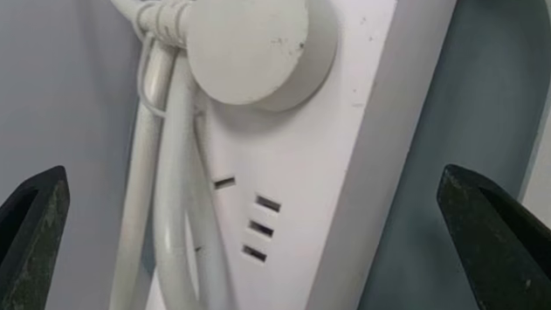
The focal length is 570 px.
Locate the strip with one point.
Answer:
(299,273)

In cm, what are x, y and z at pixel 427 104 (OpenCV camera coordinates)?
(4.3, -1.4, 17.1)

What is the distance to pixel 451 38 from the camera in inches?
6.64

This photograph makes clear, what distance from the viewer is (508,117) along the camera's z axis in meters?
0.161

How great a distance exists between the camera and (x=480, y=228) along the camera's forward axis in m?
0.115

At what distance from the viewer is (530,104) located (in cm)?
15.8

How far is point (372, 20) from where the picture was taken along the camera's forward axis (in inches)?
5.09

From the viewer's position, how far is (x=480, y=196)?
0.120m

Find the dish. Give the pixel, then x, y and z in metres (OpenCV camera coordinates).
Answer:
(483,142), at (0.056, -0.003, 0.163)

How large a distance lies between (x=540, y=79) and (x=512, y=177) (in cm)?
2.6

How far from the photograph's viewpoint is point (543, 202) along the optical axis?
0.537 feet

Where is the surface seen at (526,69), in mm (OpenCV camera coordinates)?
(66, -22, 160)

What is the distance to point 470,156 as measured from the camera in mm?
165
